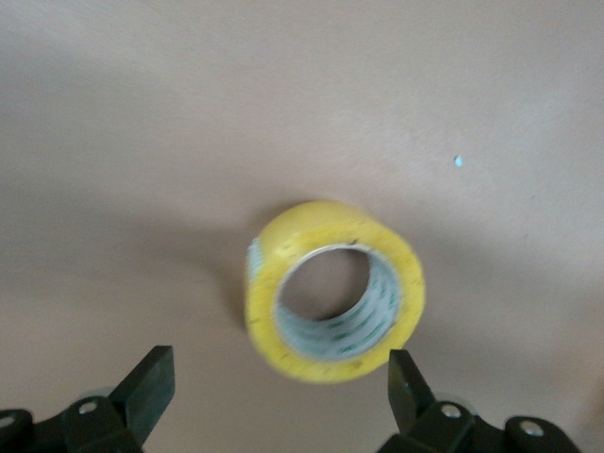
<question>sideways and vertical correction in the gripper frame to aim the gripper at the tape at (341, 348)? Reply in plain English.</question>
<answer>Aligning the claw with the tape at (341, 348) in the tool frame takes 3.4 cm right and 2.2 cm down.</answer>
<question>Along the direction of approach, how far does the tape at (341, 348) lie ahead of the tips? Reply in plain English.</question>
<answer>In the pointing direction, the distance still to close between the jaws and the tape at (341, 348) is 7.4 cm.</answer>
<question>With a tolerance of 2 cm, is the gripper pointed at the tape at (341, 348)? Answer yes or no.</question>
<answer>no</answer>
